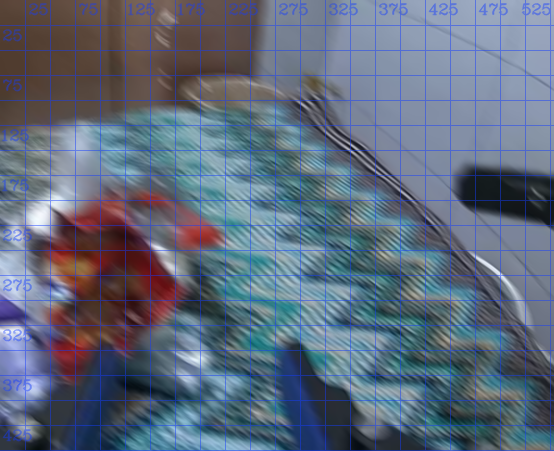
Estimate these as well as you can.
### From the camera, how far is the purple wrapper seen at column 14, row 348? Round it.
Estimated at 14 cm.

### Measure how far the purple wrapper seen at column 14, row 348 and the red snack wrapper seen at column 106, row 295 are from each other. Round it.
I get 5 cm.

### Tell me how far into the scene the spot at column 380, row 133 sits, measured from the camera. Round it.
Approximately 101 cm.

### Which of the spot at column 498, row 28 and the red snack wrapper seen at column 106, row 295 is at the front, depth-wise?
The red snack wrapper seen at column 106, row 295 is in front.

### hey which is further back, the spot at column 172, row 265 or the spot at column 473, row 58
The spot at column 473, row 58.

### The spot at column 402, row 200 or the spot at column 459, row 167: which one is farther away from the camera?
The more distant is the spot at column 459, row 167.

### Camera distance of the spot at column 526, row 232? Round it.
Around 65 cm.

